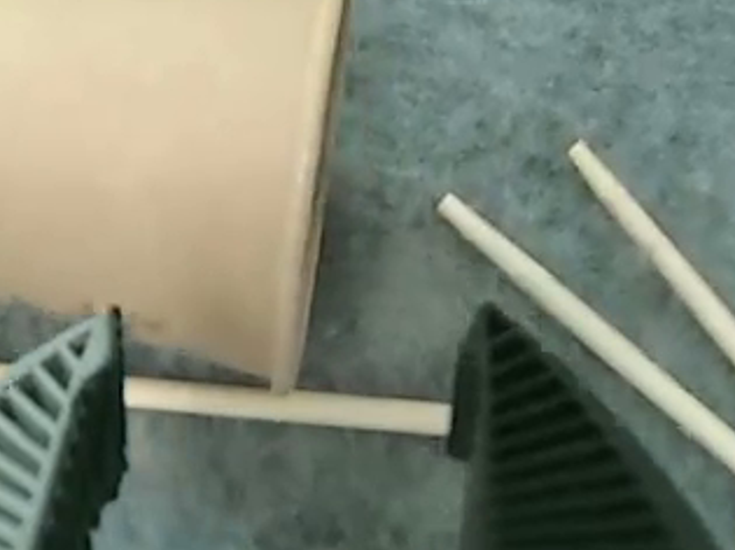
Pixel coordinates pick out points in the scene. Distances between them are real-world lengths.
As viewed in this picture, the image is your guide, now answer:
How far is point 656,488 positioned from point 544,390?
1.7cm

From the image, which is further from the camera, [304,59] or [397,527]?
[397,527]

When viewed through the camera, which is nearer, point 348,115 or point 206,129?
point 206,129

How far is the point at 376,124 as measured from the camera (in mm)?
206

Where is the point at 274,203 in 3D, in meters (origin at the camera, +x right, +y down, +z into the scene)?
(-0.012, -0.009, 0.131)

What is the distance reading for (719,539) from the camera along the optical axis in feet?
0.64

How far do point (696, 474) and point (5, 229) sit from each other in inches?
4.94

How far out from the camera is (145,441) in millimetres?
183

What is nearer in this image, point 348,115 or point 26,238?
point 26,238

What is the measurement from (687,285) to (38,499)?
0.14 meters

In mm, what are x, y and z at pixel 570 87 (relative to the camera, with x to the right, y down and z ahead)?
(40, -38, 214)

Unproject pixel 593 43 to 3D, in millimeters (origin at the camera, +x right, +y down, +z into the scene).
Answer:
(46, -47, 217)

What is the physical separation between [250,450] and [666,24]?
12.1 cm

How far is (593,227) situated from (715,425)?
0.132 feet

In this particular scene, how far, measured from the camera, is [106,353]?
117mm

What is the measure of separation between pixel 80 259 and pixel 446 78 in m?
0.10

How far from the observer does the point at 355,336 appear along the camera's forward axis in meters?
0.19

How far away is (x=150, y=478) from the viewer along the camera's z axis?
181mm

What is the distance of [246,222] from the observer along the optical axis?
13.2 cm

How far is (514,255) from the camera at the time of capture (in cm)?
19.8

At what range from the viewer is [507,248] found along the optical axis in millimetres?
198
